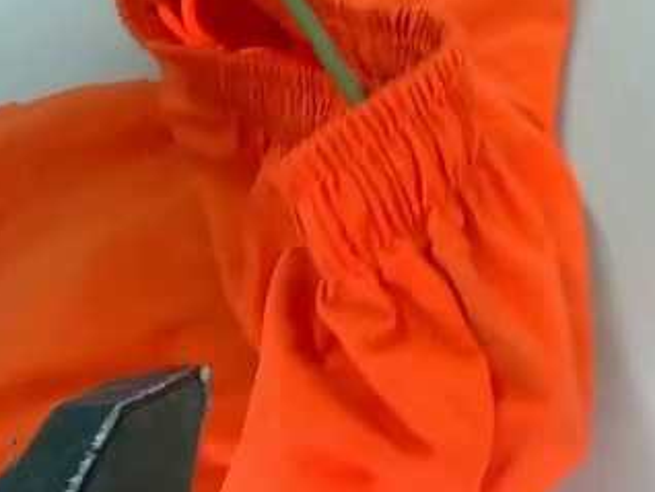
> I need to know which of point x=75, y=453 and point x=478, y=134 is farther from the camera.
Point x=478, y=134.
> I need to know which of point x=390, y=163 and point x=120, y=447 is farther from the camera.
Point x=390, y=163.
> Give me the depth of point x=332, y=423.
192 mm.
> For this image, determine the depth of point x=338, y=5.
202 mm.
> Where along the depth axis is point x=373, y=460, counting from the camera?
192 mm.
